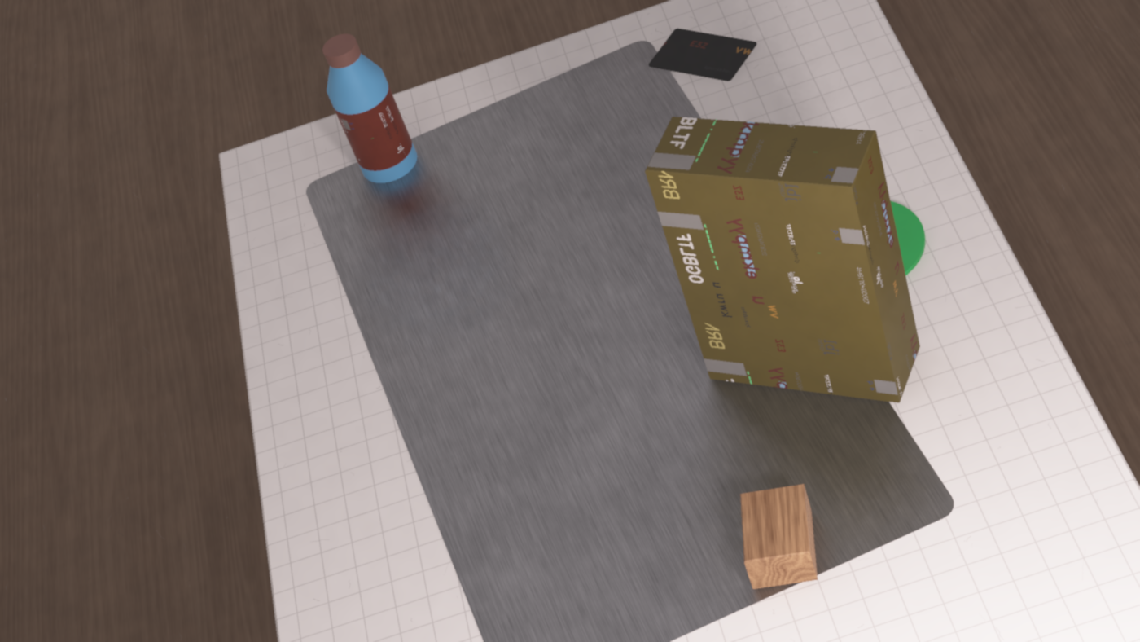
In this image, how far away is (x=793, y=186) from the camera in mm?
1403

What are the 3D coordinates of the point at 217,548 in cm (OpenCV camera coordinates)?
(-42.0, 27.1, 248.2)

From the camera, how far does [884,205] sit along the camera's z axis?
1451 mm

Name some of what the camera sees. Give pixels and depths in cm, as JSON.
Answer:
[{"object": "bottle", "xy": [367, 112], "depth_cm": 180.7}, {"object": "box", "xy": [787, 255], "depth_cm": 145.8}]

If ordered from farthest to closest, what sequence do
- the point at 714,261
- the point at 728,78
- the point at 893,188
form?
the point at 728,78 > the point at 893,188 > the point at 714,261

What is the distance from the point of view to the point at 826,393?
1559 mm

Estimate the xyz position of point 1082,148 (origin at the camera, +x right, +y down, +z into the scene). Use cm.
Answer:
(63.1, -21.2, 257.0)

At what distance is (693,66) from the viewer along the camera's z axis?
73.38 inches

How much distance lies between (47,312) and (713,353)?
5.031 ft

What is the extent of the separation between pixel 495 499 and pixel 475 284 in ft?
0.778

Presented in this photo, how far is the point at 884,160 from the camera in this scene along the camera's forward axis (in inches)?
67.68

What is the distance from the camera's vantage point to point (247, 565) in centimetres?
245.1

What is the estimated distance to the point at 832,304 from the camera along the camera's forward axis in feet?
4.855

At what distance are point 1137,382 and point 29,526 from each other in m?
1.340

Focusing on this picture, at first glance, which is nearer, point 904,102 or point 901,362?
point 901,362

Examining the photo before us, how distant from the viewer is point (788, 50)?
1.847 m

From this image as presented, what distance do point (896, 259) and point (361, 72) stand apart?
0.538m

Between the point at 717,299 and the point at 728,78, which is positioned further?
the point at 728,78
